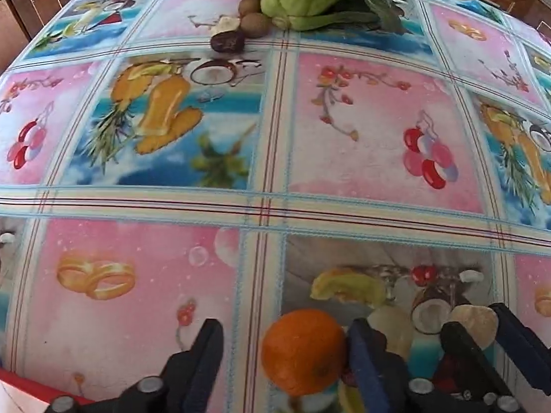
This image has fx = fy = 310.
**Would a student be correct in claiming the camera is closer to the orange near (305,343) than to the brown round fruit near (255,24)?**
Yes.

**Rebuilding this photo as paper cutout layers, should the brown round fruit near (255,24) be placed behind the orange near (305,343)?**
Yes.

